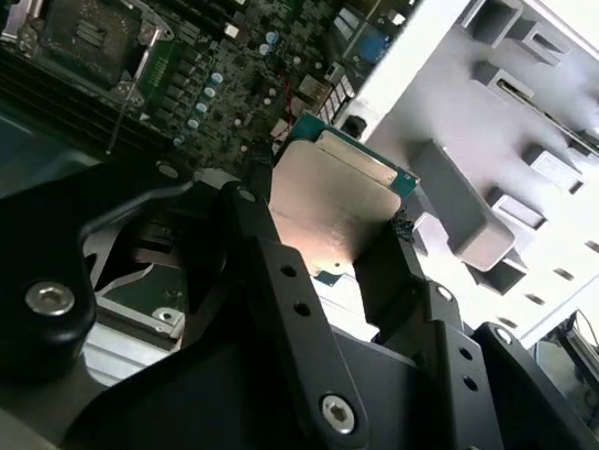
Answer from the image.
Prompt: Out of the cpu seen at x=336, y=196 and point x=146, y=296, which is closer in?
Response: cpu seen at x=336, y=196

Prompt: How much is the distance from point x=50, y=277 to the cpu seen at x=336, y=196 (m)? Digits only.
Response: 0.096

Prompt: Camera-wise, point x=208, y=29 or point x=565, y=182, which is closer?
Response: point x=208, y=29

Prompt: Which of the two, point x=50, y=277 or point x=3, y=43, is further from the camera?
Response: point x=3, y=43

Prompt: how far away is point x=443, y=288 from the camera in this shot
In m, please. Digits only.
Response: 0.122

